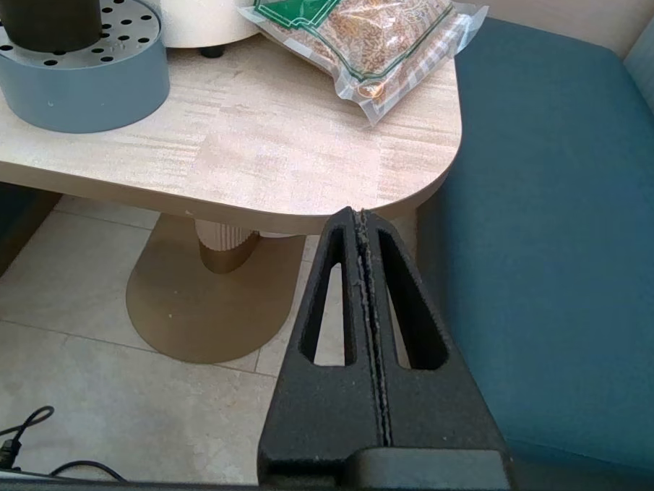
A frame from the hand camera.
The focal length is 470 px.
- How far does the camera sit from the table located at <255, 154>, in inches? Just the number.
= 13.3
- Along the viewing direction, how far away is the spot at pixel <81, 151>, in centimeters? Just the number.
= 31.4
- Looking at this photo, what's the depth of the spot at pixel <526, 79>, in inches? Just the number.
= 42.1
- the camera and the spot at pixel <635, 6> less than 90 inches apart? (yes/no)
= yes
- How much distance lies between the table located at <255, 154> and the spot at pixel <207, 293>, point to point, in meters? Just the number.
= 0.776
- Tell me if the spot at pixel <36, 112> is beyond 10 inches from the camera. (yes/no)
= yes
